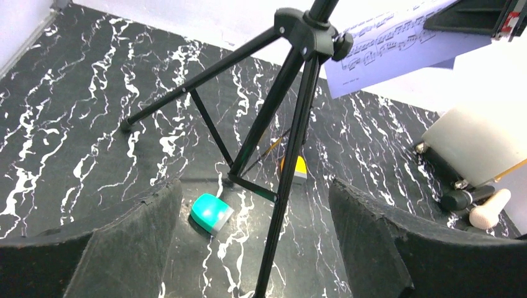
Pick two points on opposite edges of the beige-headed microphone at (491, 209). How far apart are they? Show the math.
Actual size ≈ 4.5 cm
Edges: (486, 202), (498, 219)
Apparent size = √((498 − 486)² + (219 − 202)²) = 21 px
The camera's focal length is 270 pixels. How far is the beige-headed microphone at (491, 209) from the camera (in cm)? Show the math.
Depth = focal length × actual size / apparent size = 270 × 4.5 / 21 = 57.9 cm
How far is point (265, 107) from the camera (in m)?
0.309
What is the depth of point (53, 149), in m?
0.368
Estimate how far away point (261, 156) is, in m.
0.498
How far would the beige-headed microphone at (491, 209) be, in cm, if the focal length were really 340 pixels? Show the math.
Depth = focal length × actual size / apparent size = 340 × 4.5 / 21 = 72.9 cm
